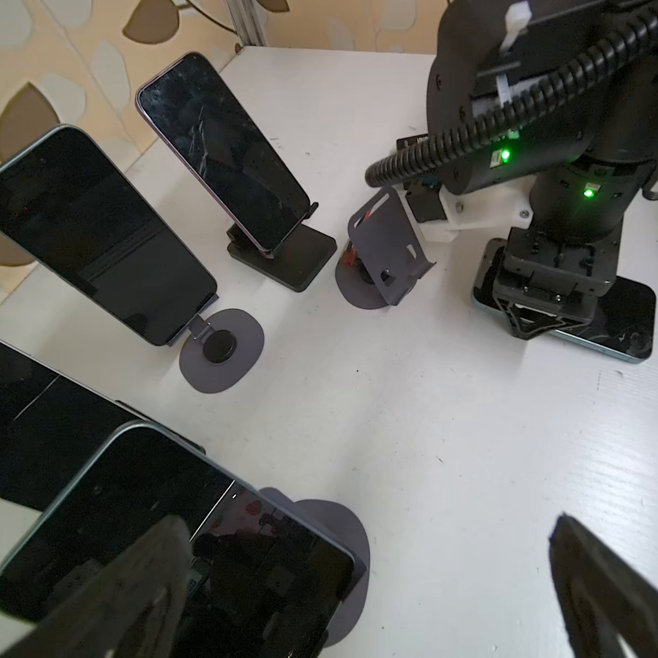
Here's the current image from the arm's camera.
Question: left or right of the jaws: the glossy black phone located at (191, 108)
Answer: left

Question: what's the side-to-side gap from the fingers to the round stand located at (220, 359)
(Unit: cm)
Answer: left: 14.1 cm

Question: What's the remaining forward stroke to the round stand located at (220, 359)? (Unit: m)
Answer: ~0.241 m

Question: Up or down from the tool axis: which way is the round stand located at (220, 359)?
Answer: down

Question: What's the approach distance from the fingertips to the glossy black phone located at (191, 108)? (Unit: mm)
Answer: ~276 mm

